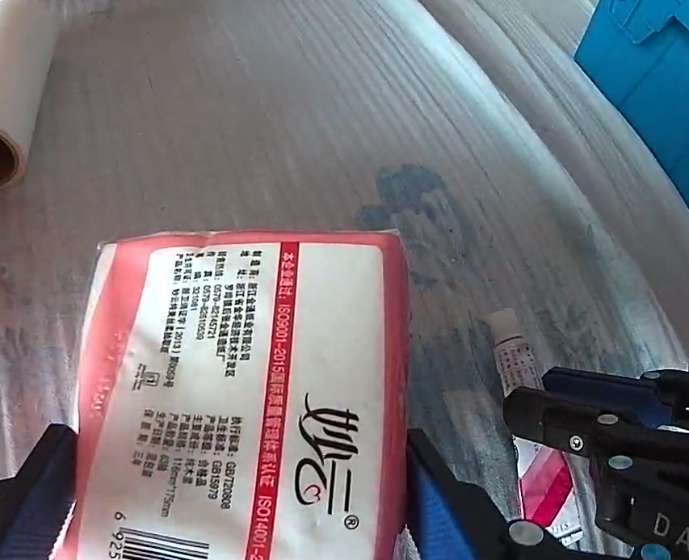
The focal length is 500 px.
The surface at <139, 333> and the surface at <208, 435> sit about 3.1 cm from each other.
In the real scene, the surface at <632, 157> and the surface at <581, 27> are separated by 19.9 cm, point to point.
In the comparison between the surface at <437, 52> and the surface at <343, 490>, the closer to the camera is the surface at <343, 490>.
